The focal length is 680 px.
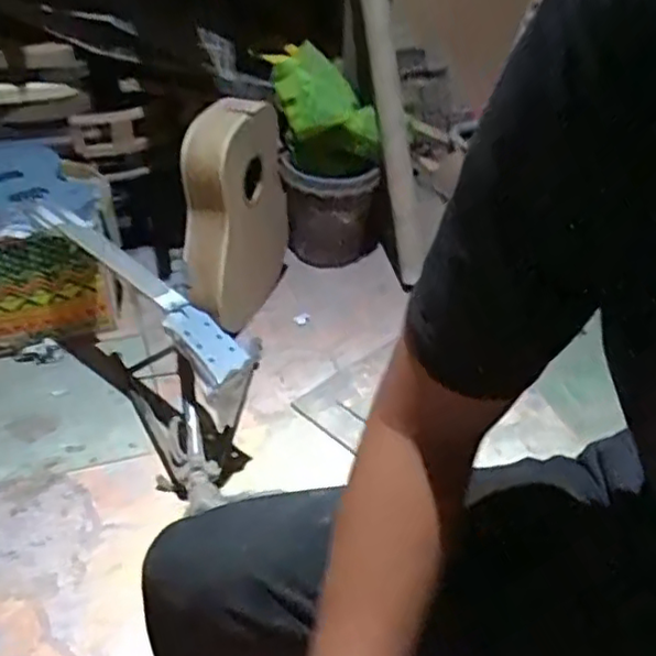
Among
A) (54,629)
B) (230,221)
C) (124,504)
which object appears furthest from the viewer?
(230,221)

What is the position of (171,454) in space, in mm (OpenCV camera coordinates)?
(-292, 235, 1270)

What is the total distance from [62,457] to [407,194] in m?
0.968

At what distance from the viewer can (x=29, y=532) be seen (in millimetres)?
1142

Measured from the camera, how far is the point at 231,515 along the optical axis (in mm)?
572

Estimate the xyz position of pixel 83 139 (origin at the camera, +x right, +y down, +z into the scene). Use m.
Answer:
(-0.574, -0.442, 1.598)

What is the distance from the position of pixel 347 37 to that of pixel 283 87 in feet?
1.008

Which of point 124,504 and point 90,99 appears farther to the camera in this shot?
point 90,99

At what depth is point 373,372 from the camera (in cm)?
149.2

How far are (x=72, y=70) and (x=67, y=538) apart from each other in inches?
41.80

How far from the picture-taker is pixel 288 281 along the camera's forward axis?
1.751 m

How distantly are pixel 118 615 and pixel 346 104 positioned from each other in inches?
47.86

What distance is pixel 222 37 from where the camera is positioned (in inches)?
68.18

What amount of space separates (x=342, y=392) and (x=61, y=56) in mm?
996

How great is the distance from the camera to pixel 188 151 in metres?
1.270

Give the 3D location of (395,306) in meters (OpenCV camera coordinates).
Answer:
(0.168, -0.053, 1.693)

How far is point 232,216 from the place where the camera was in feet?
4.730

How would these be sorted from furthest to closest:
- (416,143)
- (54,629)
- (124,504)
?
1. (416,143)
2. (124,504)
3. (54,629)

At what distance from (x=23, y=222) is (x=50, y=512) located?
0.547m

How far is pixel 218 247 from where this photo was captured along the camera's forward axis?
1.418 m

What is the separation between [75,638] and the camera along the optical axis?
1007 mm

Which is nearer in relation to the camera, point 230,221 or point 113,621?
point 113,621

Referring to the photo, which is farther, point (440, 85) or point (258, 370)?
point (440, 85)
